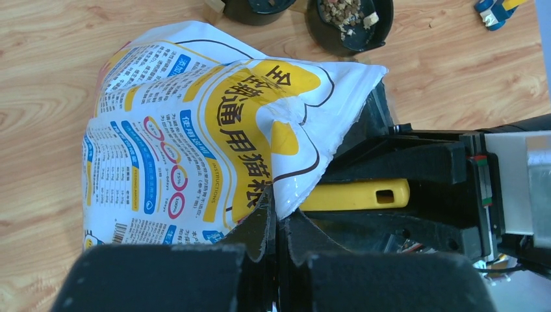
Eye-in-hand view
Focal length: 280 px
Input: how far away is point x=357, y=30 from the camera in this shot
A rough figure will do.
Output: Close to 43 centimetres.
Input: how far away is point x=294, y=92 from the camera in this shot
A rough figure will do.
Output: Close to 17 centimetres.
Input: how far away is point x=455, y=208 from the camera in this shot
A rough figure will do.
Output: Close to 17 centimetres.
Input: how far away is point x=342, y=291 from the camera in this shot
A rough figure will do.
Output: Close to 3 centimetres.
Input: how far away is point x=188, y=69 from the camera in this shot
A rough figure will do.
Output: Close to 21 centimetres.
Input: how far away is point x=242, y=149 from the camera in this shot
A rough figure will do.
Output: Close to 15 centimetres.
